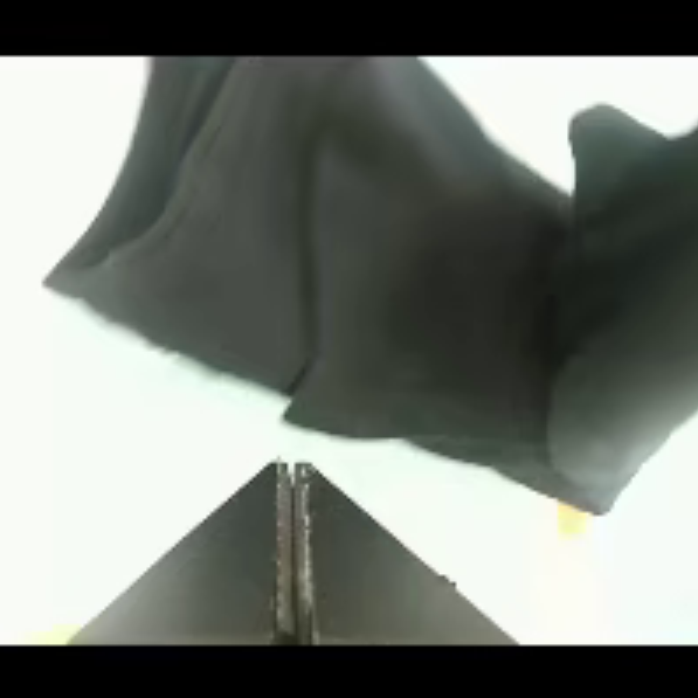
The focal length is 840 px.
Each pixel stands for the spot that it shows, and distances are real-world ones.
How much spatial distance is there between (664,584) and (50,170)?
46.8 cm

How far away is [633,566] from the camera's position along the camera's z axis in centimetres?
53.4

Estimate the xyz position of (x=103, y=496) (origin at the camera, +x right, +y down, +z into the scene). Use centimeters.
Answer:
(-8.8, 5.3, 29.9)

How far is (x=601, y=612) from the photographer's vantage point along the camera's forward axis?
0.514m

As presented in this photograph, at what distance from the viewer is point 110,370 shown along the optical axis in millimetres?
299

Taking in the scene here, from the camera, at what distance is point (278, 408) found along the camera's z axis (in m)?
0.347

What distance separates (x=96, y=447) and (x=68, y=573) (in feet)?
0.149

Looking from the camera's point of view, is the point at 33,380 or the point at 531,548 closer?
the point at 33,380

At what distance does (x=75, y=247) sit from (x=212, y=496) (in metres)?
0.110

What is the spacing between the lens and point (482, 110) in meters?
0.421

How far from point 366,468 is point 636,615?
263mm

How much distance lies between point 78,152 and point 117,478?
117mm

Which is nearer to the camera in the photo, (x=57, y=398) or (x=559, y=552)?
(x=57, y=398)

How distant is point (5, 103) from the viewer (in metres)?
0.273

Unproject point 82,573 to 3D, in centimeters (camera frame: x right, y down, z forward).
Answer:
(-9.5, 8.0, 29.5)

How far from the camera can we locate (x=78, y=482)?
0.293 m

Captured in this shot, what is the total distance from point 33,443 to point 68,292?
0.174 feet

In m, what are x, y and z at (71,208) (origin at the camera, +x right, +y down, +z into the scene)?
(-0.096, -0.049, 0.288)

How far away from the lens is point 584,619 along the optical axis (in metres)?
0.502

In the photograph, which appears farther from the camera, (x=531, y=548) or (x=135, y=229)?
(x=531, y=548)

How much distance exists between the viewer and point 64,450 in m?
0.289
